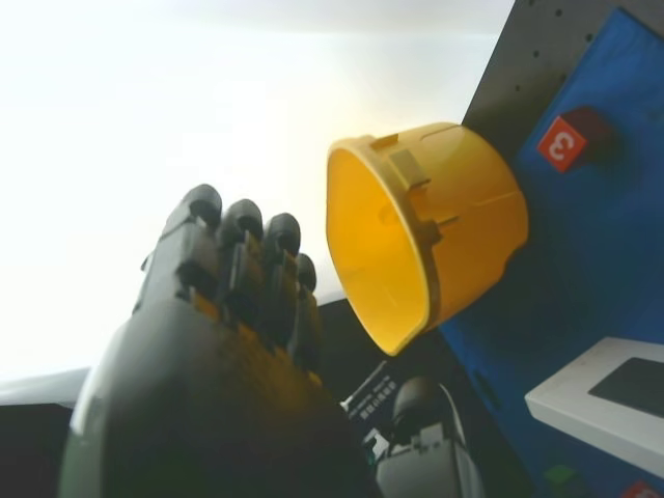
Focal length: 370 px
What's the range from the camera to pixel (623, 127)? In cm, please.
22.3 cm
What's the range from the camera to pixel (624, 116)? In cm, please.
22.1 cm
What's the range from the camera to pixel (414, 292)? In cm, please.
49.0 cm
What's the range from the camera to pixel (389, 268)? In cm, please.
51.0 cm
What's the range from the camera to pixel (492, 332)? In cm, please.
45.9 cm
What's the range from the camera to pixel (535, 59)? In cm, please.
26.5 cm
